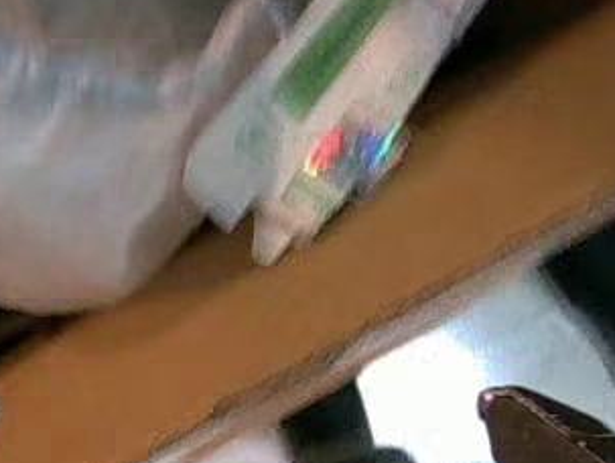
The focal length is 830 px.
Q: Depth to pixel x=122, y=76, please. A rough figure will do.
A: 275 millimetres
Q: How far is pixel x=47, y=86 from me, looking through this camera? A rough figure will do.
A: 265 millimetres
Q: Pixel x=222, y=72 — depth? A rough figure will do.
A: 287 millimetres
Q: How far is pixel x=222, y=72 to pixel x=122, y=76? A rough figure will do.
A: 34 millimetres
Q: i need the depth for pixel x=291, y=212
A rough figure will do.
A: 282 millimetres
